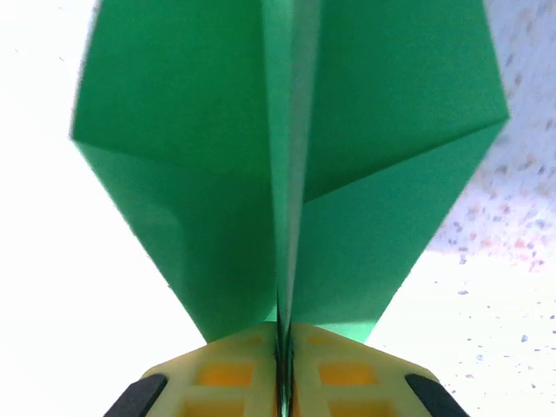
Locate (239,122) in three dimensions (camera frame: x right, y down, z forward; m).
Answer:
(-0.009, -0.020, 0.074)

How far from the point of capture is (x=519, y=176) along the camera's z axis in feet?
0.317

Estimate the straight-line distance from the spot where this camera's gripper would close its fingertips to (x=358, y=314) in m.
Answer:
0.024

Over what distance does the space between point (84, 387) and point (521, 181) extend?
0.224m

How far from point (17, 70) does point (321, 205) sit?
125 mm

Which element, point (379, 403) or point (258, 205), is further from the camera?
point (258, 205)

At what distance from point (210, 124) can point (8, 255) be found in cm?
15.2

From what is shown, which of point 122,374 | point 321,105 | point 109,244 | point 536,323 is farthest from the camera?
point 122,374

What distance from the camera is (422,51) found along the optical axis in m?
0.077

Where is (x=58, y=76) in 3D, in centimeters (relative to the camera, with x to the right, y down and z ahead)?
(-8.0, -4.9, 12.1)

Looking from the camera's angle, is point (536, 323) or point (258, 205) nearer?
point (258, 205)

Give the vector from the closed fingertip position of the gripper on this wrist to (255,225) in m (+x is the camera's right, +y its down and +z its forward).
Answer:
(-0.007, -0.031, -0.010)

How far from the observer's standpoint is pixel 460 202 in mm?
103

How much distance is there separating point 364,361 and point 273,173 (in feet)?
0.147

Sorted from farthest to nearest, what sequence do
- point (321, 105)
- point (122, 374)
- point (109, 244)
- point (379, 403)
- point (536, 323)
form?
1. point (122, 374)
2. point (109, 244)
3. point (536, 323)
4. point (321, 105)
5. point (379, 403)

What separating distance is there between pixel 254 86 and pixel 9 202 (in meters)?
0.140

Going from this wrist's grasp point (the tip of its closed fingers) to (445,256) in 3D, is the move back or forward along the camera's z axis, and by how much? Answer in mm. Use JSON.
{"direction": "forward", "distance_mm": 18}

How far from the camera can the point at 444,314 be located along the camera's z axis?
11.8cm

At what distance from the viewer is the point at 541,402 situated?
0.397 ft

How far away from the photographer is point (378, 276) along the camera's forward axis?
95mm

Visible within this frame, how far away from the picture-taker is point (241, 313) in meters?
0.093

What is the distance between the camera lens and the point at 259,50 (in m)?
0.072

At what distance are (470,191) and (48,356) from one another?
21.9 cm

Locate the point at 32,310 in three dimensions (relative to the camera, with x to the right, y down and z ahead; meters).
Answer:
(-0.127, 0.051, 0.173)

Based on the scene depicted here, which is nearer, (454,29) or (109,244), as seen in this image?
(454,29)

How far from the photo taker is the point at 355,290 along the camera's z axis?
0.096 m

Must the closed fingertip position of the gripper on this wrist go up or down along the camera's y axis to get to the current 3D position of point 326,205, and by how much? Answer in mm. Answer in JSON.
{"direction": "up", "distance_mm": 36}
